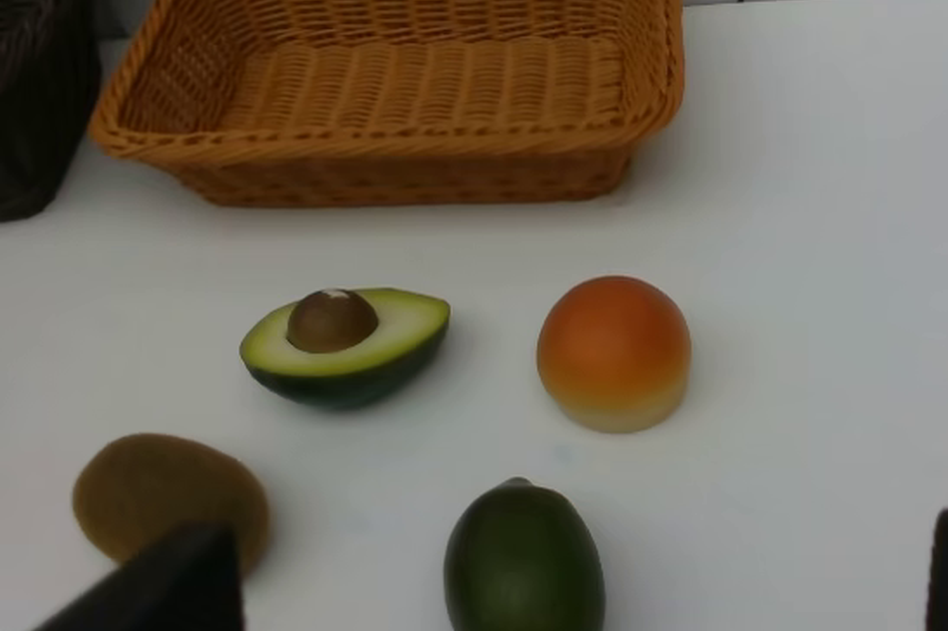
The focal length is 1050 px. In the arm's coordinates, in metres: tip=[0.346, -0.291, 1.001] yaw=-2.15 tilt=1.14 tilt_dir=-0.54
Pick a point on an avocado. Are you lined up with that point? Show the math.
Avocado: pixel (522, 567)
Where the gripper would land, going straight down: below the image
Offset right in the image ≈ -0.028 m
Offset up in the image ≈ 0.113 m
Image right, in the arm's axes = (cos(yaw), sin(yaw)) = (cos(-2.15), sin(-2.15)) = (-0.547, -0.837)
Image up, in the arm's axes = (-sin(yaw), cos(yaw)) = (0.837, -0.547)
Move = offset right * image right + offset up * image up = -0.028 * (-0.547, -0.837) + 0.113 * (0.837, -0.547) = (0.110, -0.038) m
Goal = tip + move = (0.346, -0.291) + (0.110, -0.038) = (0.456, -0.329) m
Length of the move = sqrt(0.110^2 + (-0.038)^2) = 0.116 m
Lined up (within 0.02 m)? 0.116 >= 0.02, so no
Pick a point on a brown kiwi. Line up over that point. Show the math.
Brown kiwi: pixel (151, 484)
Where the gripper would land, going straight down: below the image
Offset right in the image ≈ -0.167 m
Offset up in the image ≈ 0.162 m
Image right, in the arm's axes = (cos(yaw), sin(yaw)) = (cos(-2.15), sin(-2.15)) = (-0.547, -0.837)
Image up, in the arm's axes = (-sin(yaw), cos(yaw)) = (0.837, -0.547)
Move = offset right * image right + offset up * image up = -0.167 * (-0.547, -0.837) + 0.162 * (0.837, -0.547) = (0.227, 0.051) m
Goal = tip + move = (0.346, -0.291) + (0.227, 0.051) = (0.573, -0.240) m
Length of the move = sqrt(0.227^2 + 0.051^2) = 0.233 m
Lined up to begin with (within 0.02 m)? 0.233 >= 0.02, so no
